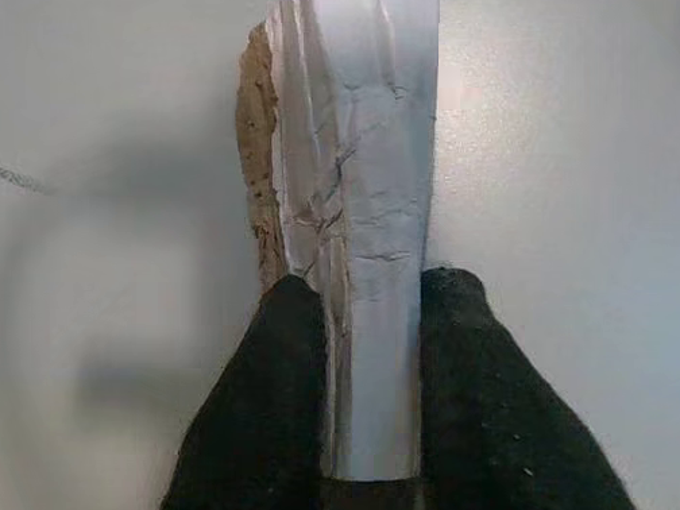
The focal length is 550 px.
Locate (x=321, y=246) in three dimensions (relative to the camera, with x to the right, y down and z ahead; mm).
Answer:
(-3, -1, 90)

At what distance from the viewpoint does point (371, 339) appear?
0.082 meters

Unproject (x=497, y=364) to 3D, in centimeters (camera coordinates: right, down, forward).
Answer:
(1.9, 1.4, 6.9)

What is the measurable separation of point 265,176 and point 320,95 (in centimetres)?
2.4

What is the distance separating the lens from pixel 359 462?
81mm

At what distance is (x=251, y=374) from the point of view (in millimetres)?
70

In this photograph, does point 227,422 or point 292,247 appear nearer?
point 227,422

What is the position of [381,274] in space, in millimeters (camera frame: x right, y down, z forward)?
(6, 3, 83)

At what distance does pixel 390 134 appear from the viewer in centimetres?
8.7

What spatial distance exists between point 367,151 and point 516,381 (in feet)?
0.131

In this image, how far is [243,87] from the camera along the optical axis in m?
0.112

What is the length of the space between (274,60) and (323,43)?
0.017 meters

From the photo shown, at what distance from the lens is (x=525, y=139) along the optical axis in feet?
0.413

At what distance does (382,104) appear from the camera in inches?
3.43

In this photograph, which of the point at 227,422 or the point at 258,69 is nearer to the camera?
the point at 227,422

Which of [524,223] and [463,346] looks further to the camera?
[524,223]

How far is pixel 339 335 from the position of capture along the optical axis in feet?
0.270

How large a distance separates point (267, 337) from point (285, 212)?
0.109 feet

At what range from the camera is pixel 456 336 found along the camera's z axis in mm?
73

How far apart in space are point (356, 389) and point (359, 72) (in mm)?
49
